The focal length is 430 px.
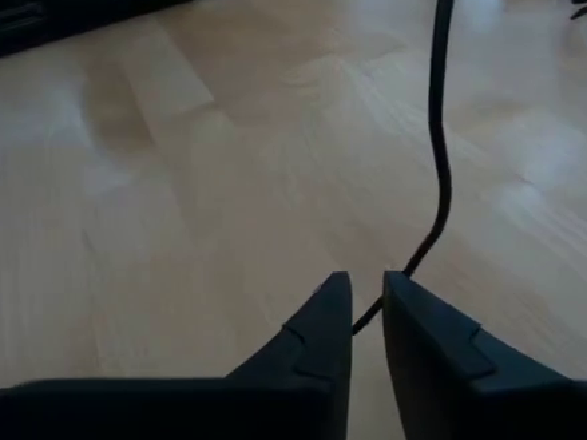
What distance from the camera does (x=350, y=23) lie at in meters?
0.325

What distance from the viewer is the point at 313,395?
0.121 feet

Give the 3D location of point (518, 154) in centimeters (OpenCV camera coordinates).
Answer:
(9.8, -2.9, 18.3)

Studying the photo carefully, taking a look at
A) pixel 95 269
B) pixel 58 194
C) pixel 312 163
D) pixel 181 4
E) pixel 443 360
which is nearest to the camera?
pixel 443 360

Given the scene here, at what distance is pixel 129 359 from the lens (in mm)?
146

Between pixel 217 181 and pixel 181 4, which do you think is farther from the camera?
pixel 181 4

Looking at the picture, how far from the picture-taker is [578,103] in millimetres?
201

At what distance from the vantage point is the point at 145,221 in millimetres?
197

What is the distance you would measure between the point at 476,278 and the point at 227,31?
0.979ft

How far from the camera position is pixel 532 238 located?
14.9 cm

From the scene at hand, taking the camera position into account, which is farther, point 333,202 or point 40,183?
point 40,183

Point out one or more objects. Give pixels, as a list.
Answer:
- cord (436, 131)

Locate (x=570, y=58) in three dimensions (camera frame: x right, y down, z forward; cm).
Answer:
(15.6, -9.1, 23.3)

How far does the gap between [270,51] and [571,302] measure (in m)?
0.256

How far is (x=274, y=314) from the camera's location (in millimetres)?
148

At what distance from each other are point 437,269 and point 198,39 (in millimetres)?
292

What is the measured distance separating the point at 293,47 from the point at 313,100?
3.27 inches

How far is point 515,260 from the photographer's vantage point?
14.4 cm
